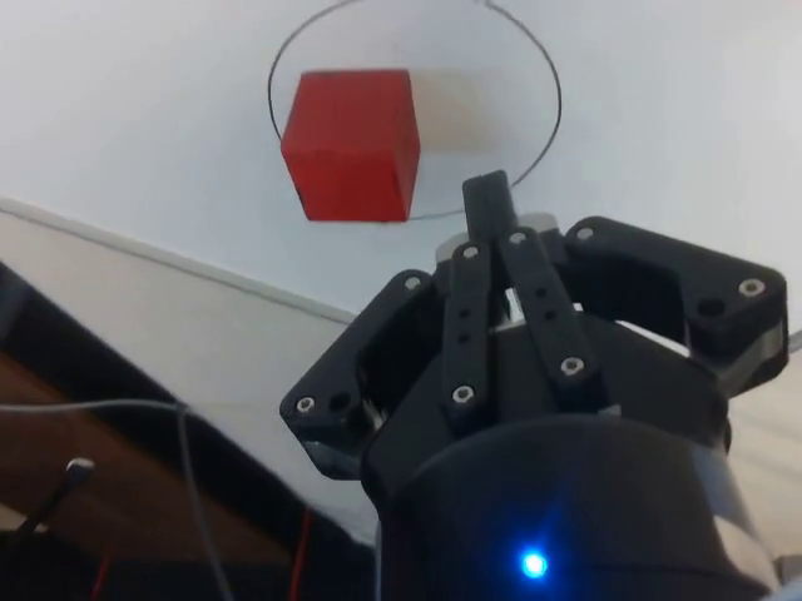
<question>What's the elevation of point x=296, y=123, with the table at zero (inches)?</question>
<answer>about 1.6 in</answer>
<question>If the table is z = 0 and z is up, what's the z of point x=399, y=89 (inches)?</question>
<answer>about 0.7 in</answer>
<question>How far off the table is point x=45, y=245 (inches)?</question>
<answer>about 0.0 in</answer>
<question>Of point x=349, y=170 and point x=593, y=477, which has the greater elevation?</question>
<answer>point x=593, y=477</answer>
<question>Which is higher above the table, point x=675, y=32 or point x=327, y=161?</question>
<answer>point x=327, y=161</answer>
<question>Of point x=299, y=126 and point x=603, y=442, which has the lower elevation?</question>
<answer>point x=299, y=126</answer>
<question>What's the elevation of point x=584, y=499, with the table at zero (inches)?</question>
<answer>about 9.2 in</answer>
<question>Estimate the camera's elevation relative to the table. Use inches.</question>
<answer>about 10.7 in</answer>
